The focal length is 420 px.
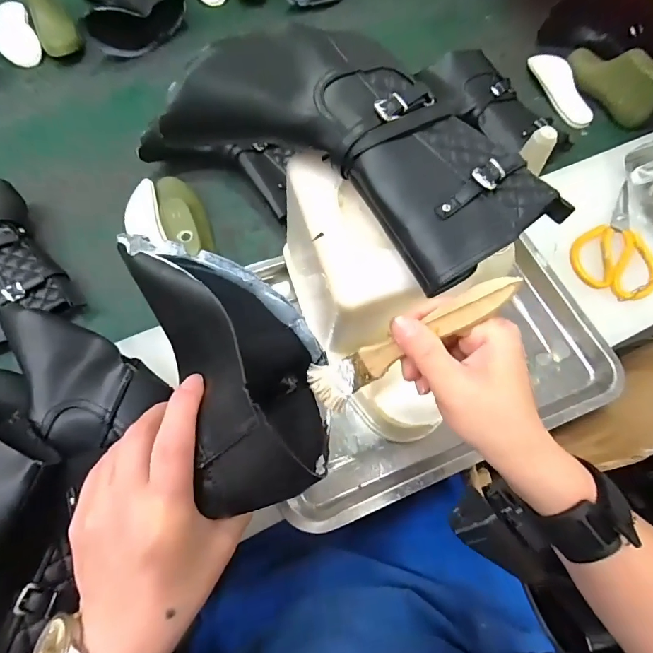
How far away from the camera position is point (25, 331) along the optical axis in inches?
14.19

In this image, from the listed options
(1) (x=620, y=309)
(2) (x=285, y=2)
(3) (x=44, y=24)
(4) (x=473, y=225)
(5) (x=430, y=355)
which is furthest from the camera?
(2) (x=285, y=2)

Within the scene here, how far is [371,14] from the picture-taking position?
844 mm

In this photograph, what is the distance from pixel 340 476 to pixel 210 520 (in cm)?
19.9

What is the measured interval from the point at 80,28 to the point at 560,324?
843mm

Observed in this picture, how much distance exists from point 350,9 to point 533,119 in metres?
0.455

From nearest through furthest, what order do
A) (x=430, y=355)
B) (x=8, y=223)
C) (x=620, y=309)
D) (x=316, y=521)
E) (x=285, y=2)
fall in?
(x=430, y=355), (x=316, y=521), (x=8, y=223), (x=620, y=309), (x=285, y=2)

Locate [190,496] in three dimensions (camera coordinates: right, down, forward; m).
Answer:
(-0.069, 0.086, 0.212)

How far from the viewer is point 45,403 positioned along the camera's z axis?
34.4cm

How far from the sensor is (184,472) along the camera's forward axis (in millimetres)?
207

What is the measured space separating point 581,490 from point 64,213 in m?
0.695

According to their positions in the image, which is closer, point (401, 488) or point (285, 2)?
point (401, 488)

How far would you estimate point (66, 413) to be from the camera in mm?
339

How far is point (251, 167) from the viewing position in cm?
58.1

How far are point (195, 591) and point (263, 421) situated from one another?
103 millimetres

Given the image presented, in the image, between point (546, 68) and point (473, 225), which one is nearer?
point (473, 225)

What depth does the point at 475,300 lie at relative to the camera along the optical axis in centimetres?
23.1

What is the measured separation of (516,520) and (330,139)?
0.943ft

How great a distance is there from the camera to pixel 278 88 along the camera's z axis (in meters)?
0.301

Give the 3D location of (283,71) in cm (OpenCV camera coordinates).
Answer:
(-3.1, -18.4, 30.0)

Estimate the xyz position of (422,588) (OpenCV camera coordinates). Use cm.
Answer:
(9.7, 26.3, 41.8)

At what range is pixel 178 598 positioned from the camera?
0.690 feet

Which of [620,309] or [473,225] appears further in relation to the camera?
[620,309]
